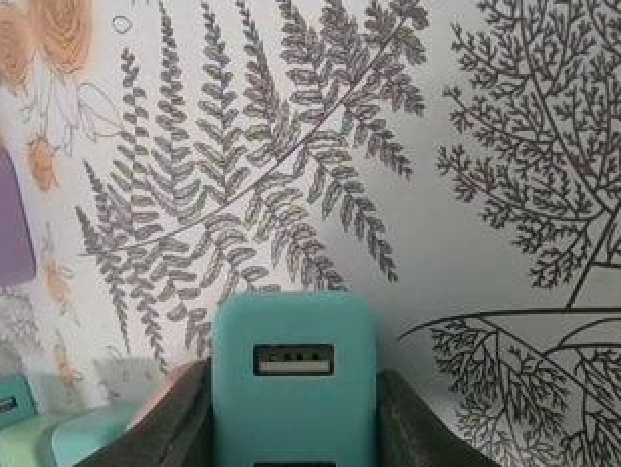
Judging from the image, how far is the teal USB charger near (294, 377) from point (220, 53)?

about 87 millimeters

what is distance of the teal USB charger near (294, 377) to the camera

about 120 millimeters

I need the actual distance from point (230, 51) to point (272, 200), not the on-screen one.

about 34 millimeters

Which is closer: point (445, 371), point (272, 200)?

point (445, 371)

